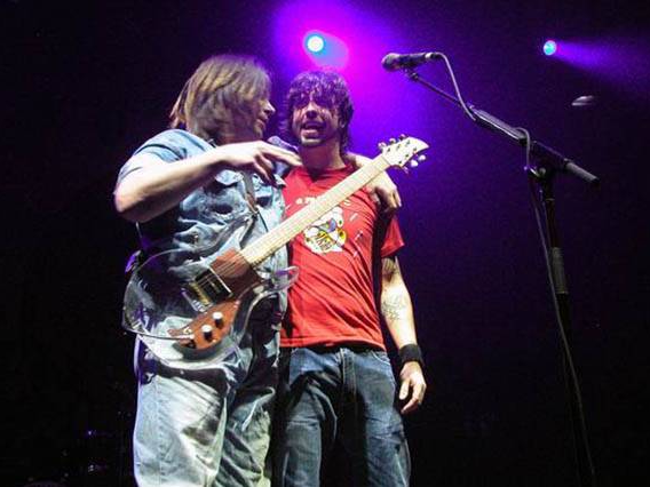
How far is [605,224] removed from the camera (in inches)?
196

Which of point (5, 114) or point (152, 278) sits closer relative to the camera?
point (152, 278)

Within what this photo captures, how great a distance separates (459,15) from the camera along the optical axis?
4283mm

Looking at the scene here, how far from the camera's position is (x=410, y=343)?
7.93ft

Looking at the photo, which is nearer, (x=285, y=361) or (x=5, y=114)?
(x=285, y=361)

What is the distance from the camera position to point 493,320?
4.97 meters

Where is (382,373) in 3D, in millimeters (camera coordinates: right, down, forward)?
(194, 436, 2203)

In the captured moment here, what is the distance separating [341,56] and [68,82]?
1912 mm

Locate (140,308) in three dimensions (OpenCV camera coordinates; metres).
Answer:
(-0.48, 0.17, 1.73)

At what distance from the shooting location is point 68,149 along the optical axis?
4880mm

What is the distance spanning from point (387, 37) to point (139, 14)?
1.64m

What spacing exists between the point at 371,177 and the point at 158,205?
0.91m

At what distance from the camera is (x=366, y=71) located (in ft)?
14.8

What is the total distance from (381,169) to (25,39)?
315 cm

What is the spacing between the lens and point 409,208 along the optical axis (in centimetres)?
502

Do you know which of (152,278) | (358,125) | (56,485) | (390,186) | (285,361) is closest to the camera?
(152,278)

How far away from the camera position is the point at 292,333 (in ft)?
7.08

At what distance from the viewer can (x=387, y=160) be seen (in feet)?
8.06

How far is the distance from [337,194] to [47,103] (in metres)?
3.31

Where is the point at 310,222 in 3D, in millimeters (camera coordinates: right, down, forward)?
(-45, -67, 2096)

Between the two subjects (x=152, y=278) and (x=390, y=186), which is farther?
(x=390, y=186)

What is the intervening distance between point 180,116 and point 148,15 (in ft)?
7.93

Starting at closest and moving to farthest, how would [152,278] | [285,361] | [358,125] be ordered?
[152,278] < [285,361] < [358,125]
